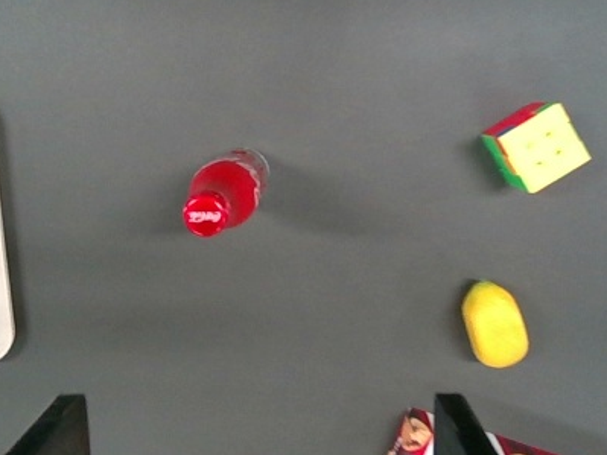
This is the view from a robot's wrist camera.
If you scanned the image starting at its left edge, which would you reach last, the colourful puzzle cube at [536, 148] or the coke bottle at [228, 186]?
[a] the coke bottle [b] the colourful puzzle cube
b
Which vertical edge of the frame is the closest one to the colourful puzzle cube at [536, 148], right or left?
[a] right [b] left
a
